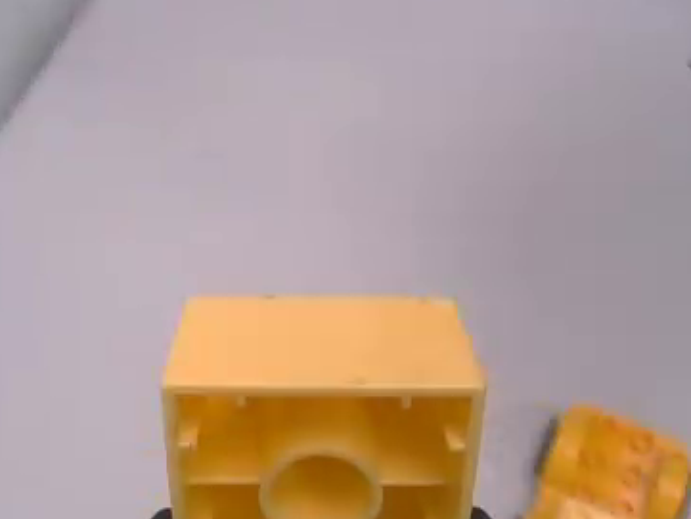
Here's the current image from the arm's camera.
Q: Which is farther out, the spot at column 23, row 190 or the yellow block seen at column 320, row 347? Reply in plain English.
A: The spot at column 23, row 190 is further away.
Q: Which is farther out, the spot at column 184, row 276 or the spot at column 186, row 387? Reply in plain English.
A: The spot at column 184, row 276 is further away.
Q: Which is farther out, the spot at column 77, row 161 or the spot at column 454, row 355? Reply in plain English.
A: The spot at column 77, row 161 is further away.
Q: distance from camera to the spot at column 370, row 90? Use millimeters. Reply in plain English.
A: 473 mm, roughly.
Q: Please report the distance between the lens and the spot at column 79, row 225. Use millimeters. Reply in plain English.
A: It's about 449 mm away.
